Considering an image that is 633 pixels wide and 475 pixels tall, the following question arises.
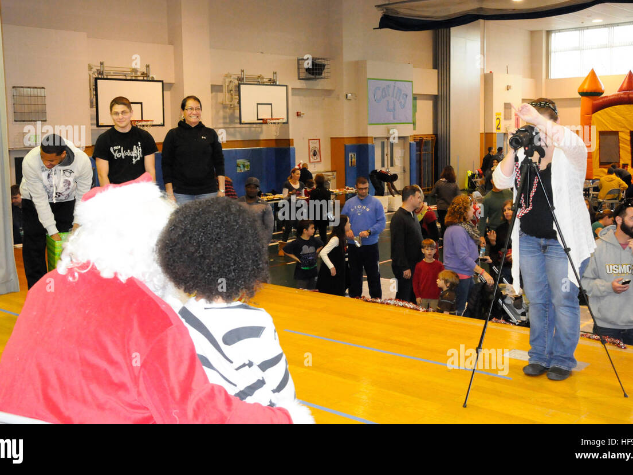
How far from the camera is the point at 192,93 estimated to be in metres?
13.4

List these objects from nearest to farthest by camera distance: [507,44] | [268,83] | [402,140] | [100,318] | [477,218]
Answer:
[100,318] → [477,218] → [268,83] → [402,140] → [507,44]

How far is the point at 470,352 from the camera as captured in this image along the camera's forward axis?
4342 mm

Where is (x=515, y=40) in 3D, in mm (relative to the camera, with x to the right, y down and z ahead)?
(7956, -7890, 25210)

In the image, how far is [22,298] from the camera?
5.84 metres

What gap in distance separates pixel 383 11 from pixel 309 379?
9605mm

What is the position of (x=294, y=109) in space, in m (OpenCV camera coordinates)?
(-0.59, -3.34, 16.42)

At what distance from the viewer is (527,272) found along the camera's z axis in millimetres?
3786

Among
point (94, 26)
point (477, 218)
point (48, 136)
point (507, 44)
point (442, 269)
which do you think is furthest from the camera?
point (507, 44)

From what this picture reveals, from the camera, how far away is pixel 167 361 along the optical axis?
134 centimetres

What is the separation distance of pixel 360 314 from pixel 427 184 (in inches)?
660

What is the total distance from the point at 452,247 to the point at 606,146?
18649 mm

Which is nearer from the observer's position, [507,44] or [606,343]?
[606,343]

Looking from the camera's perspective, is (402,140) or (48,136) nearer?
(48,136)

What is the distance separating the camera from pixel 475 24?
71.5 ft

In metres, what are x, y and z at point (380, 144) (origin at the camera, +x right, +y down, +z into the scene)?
(1.91, -2.79, 18.76)

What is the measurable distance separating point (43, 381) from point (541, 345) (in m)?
3.15

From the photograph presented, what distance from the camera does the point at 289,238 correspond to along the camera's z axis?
13228 millimetres

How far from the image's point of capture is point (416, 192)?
23.0 ft

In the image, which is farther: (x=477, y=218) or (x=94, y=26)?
(x=94, y=26)

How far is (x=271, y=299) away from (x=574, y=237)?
3093 millimetres

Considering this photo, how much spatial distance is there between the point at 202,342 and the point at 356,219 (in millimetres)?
5815

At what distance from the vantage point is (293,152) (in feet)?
51.8
